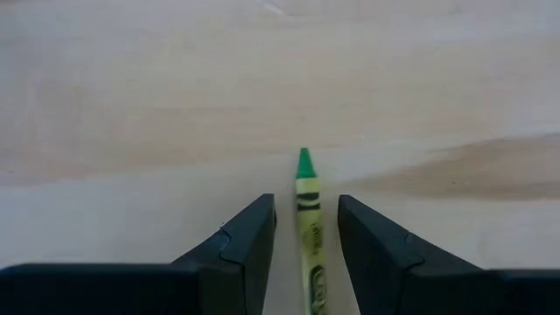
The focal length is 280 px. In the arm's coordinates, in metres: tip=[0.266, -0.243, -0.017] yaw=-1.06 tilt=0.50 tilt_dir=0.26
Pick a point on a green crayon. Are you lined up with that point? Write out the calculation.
Green crayon: pixel (308, 220)
Spot straight below the gripper: (308, 209)
Offset right in the picture ≈ -0.003 m
Offset up in the picture ≈ -0.003 m
Picture right, in the arm's axes = (cos(yaw), sin(yaw)) = (cos(-1.06), sin(-1.06)) = (0.489, -0.872)
Picture up, in the arm's axes = (-sin(yaw), cos(yaw)) = (0.872, 0.489)
Move = offset right × picture right + offset up × picture up = -0.003 × (0.489, -0.872) + (-0.003) × (0.872, 0.489) = (-0.004, 0.001) m
New position = tip + move = (0.266, -0.243) + (-0.004, 0.001) = (0.262, -0.242) m
Distance to move = √((-0.004)² + 0.001²) = 0.004 m
Lined up (within 0.02 m)? 0.004 < 0.02, so yes
